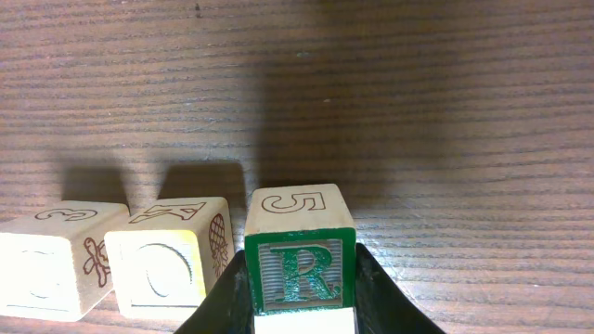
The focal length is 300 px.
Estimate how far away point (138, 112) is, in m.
0.110
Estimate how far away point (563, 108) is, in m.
0.097
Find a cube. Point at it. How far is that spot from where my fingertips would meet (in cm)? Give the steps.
Where the fingertips would meet: pixel (293, 276), depth ≈ 9.5 cm
Cube: pixel (300, 225), depth ≈ 7.9 cm
Forward = object depth − fingertip depth = 7.9 − 9.5 = -1.6 cm
Right of the fingertips ≈ 0.2 cm
Down from the fingertips ≈ -1.9 cm
Distance = √(forward² + right² + down²) = √((-1.6)² + 0.2² + (-1.9)²) = 2.5 cm
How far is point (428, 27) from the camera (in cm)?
9.6
